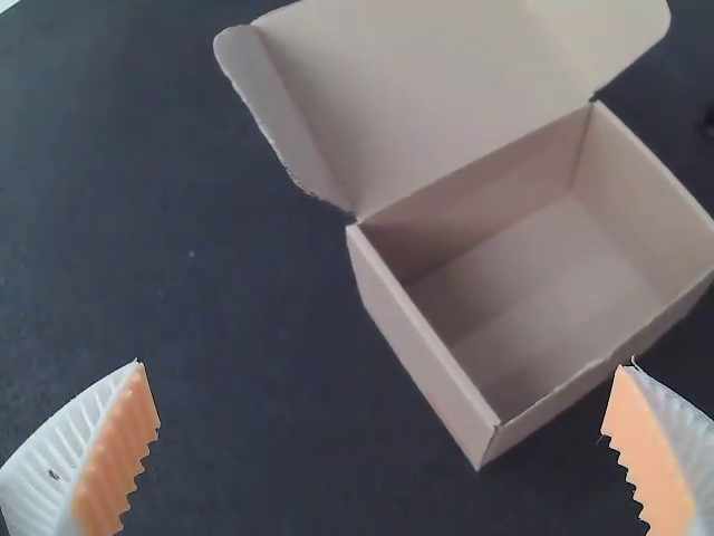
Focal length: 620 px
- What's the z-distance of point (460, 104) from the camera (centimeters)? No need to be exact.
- Roughly 33cm.
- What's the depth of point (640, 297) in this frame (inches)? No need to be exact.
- That's 15in.
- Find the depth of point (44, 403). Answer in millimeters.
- About 359mm.
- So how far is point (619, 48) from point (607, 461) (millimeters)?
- Around 241mm.
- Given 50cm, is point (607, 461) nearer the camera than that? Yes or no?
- yes
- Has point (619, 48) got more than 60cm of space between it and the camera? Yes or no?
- no
